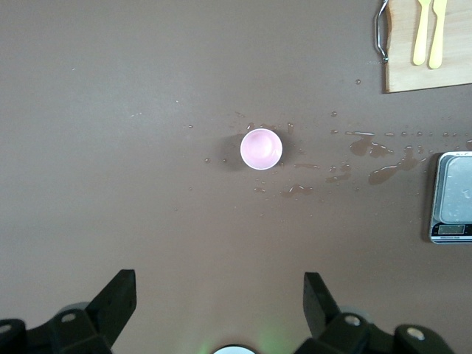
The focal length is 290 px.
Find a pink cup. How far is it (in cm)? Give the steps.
Location: (261, 145)
Endpoints: (240, 149), (282, 149)
Size in the image = 282 - 240 = 42 px
Physical size ≈ 8.1 cm
Depth = focal length × physical size / size in the image = 290 × 8.1 / 42 = 55.9 cm
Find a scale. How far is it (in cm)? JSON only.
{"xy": [451, 212], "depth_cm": 59.3}
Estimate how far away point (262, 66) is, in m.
0.577
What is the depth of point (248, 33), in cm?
56.5
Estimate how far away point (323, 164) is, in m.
0.617
